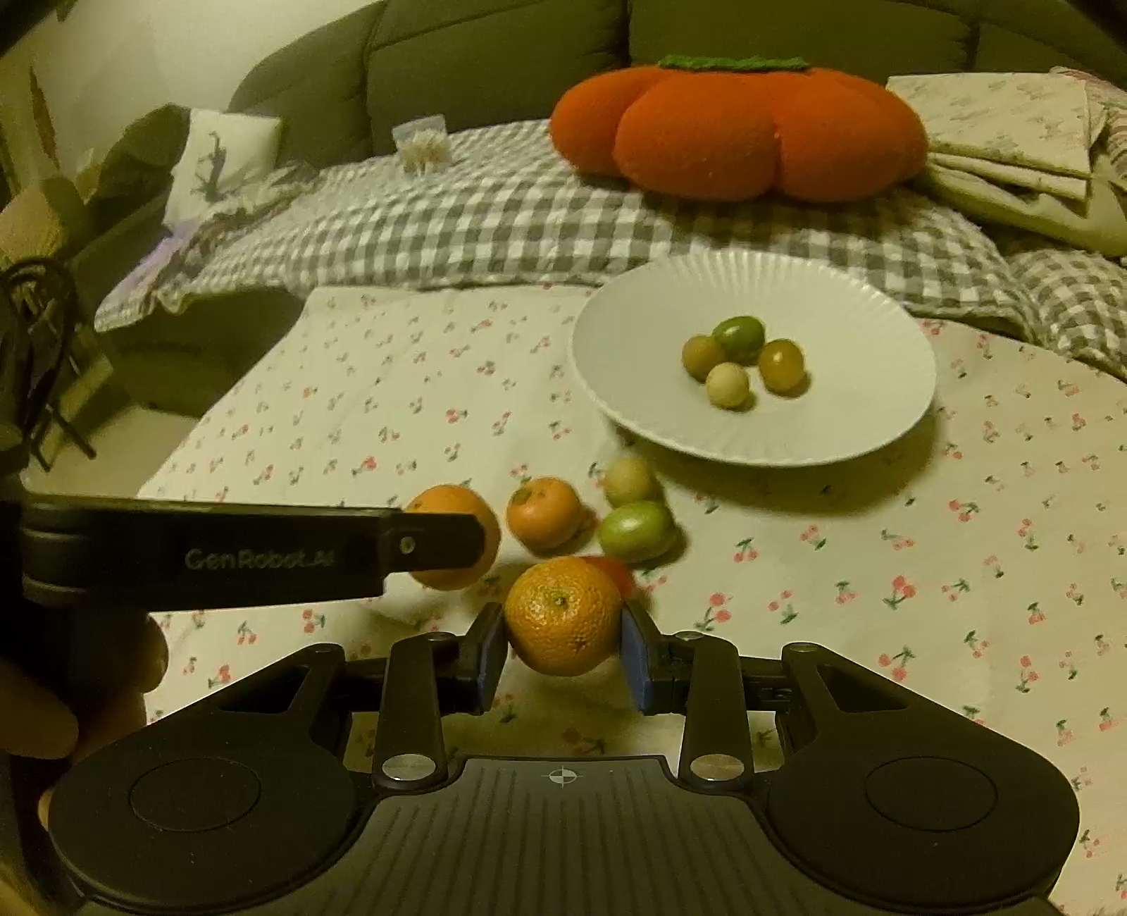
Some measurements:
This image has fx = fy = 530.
(1) Say the depth of the green fruit near (635,533). Report lengths in centimetres. No need to be exact.
Solution: 22 cm
(2) Straight-line distance, the green fruit near (635,533) to the pumpkin cushion near (811,134) (centimetres)? No need to be exact.
Solution: 31 cm
(3) which is deeper the cherry-print cloth near (960,561) or the white plate near (870,361)
Solution: the white plate
(4) The pale round fruit near (725,386) is how far from the camera (centimetres)? No need to be exact.
Solution: 27 cm
